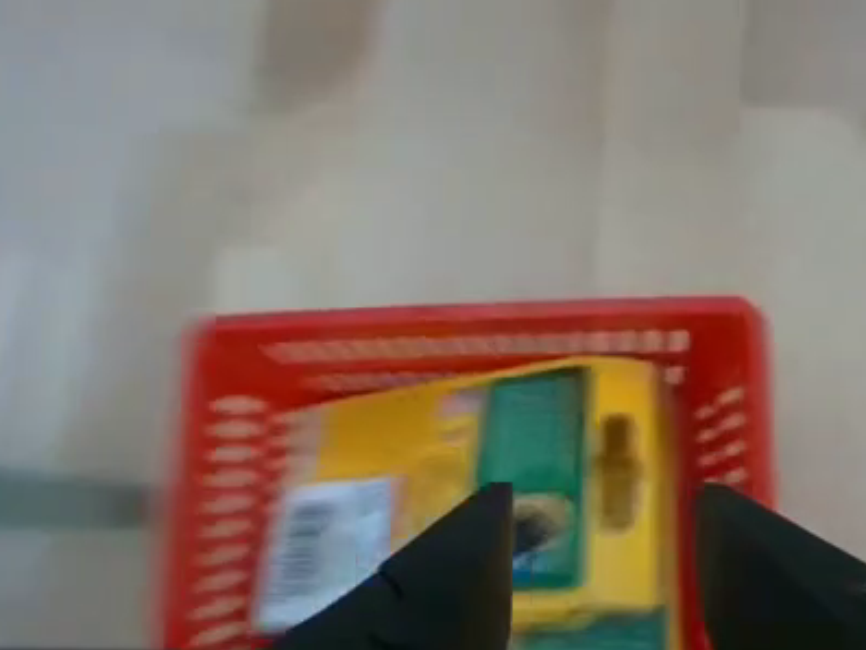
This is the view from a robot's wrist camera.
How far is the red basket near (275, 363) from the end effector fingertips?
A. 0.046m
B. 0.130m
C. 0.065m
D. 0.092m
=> B
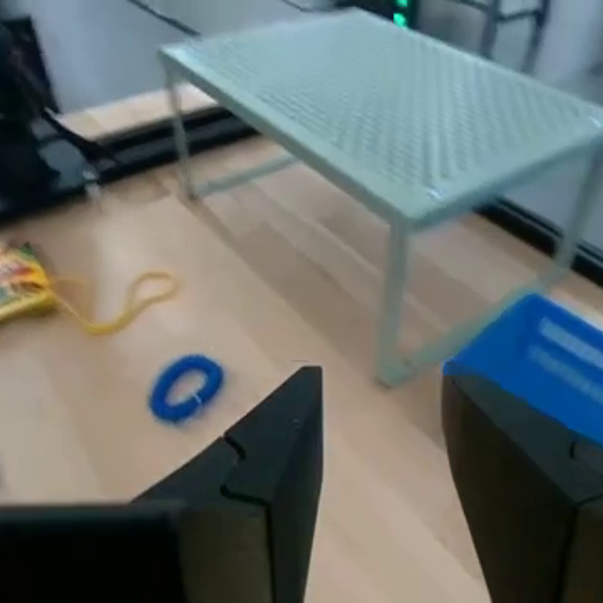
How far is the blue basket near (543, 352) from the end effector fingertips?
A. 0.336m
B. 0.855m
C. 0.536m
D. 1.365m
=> A
